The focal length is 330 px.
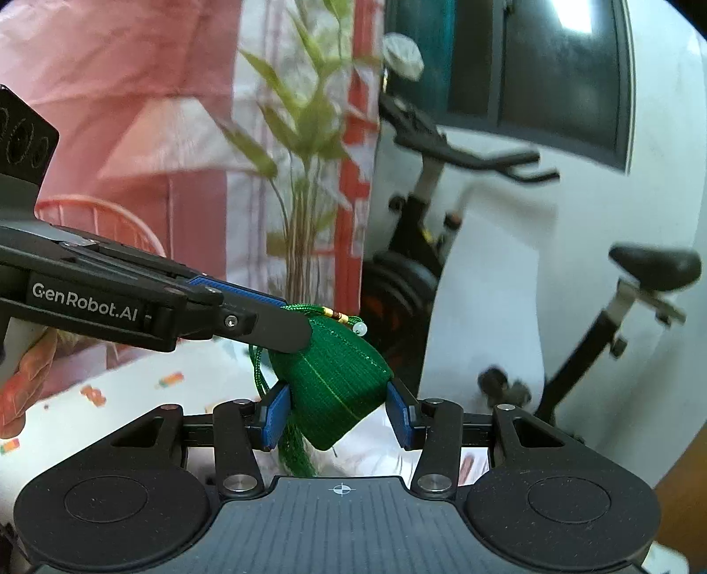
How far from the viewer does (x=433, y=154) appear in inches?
21.92

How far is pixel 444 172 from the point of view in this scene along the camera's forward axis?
1.036m

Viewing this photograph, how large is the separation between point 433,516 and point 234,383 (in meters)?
0.506

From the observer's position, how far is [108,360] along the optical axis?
0.476 metres

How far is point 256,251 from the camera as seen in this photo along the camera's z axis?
63.9cm

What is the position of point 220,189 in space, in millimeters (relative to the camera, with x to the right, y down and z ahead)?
(-205, -209, 523)

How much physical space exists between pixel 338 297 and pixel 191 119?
561mm

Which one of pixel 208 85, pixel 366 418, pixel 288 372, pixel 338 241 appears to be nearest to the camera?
pixel 288 372

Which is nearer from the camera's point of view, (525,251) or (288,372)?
(288,372)

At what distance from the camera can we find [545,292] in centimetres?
88.3

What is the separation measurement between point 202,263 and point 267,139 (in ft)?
0.852

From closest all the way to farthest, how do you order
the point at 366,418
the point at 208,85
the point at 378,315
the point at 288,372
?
the point at 288,372 < the point at 366,418 < the point at 208,85 < the point at 378,315

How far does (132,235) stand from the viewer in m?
0.437

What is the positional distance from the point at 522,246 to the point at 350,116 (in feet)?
1.993

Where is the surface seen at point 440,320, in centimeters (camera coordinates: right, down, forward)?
(25.5, 2.5, 80.3)

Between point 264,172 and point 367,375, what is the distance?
539 millimetres

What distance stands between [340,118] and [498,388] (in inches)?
26.52

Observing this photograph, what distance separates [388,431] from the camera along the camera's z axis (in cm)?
29.7

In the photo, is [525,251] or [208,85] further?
[525,251]

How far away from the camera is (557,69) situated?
2.339ft

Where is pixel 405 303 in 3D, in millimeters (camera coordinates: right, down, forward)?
(190, -20, 928)

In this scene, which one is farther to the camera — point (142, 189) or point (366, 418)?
point (142, 189)

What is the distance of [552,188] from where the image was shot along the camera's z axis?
79.5 centimetres
